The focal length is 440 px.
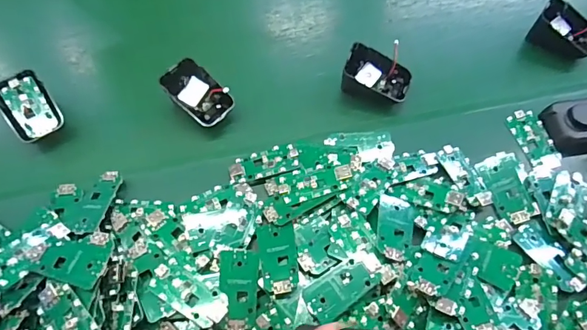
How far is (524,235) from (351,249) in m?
0.158

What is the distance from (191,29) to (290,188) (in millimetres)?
294

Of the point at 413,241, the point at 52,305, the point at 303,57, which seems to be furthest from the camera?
the point at 303,57

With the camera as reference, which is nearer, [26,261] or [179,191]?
[26,261]

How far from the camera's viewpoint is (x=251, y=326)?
0.338 metres

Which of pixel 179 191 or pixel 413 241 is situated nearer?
pixel 413 241

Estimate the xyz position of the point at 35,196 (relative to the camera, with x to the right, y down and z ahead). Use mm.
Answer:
(-236, 29, 405)

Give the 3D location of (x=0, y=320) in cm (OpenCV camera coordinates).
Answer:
(-20.5, 10.9, 31.1)

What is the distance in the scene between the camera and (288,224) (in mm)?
376

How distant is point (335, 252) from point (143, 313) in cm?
15.4

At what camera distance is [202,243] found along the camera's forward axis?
36.1 cm

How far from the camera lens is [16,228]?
37.9 cm

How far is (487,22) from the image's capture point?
50.8 cm

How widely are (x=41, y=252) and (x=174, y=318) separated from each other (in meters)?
0.117

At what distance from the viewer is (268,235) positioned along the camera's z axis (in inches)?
14.61

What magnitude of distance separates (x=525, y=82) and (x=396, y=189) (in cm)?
22.5

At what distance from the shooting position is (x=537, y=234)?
0.383 metres

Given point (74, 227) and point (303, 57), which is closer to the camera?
point (74, 227)

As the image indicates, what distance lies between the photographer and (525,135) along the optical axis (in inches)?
16.64

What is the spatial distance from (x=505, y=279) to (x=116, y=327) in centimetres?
30.6

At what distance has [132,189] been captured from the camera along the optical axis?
40.9 cm

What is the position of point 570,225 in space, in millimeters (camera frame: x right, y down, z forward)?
(237, 52, 370)

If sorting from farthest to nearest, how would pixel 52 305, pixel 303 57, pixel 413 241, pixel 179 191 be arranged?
pixel 303 57
pixel 179 191
pixel 413 241
pixel 52 305
